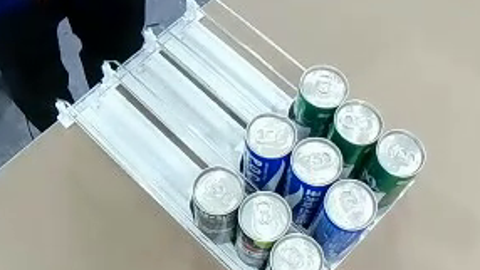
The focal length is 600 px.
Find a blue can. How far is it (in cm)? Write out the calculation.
Location: (271, 131)
Edge pixels: (246, 151), (289, 154)
Size in pixels = √((289 − 246)² + (154 − 151)²) = 43 px
Actual size ≈ 4.3 cm
Distance from the camera = focal length × actual size / size in pixels = 600 × 4.3 / 43 = 60.0 cm
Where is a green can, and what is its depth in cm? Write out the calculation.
Location: (323, 84)
Edge pixels: (297, 94), (336, 108)
Size in pixels = √((336 − 297)² + (108 − 94)²) = 41 px
Actual size ≈ 4.3 cm
Distance from the camera = focal length × actual size / size in pixels = 600 × 4.3 / 41 = 62.9 cm
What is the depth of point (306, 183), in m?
0.573
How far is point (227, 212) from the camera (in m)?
0.584
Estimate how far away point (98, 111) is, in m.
0.765
